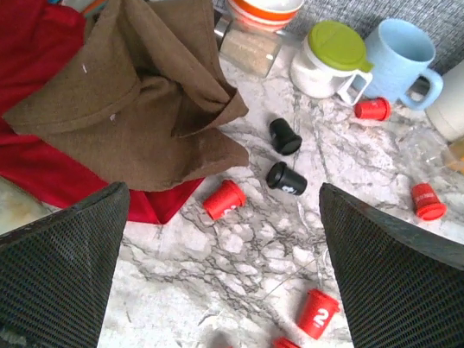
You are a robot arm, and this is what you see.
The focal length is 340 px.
Prompt: Is the red cloth near [15, 39] neither left of the centre nor in the exact middle of the photo?
Response: no

Prompt: Pulling the brown cloth near [135, 108] toward the side edge of the photo it's farthest from: right or left?
Response: right

Prompt: Sliding the camera sideways to centre the brown cloth near [135, 108], which way should it move, right or left?
Response: left

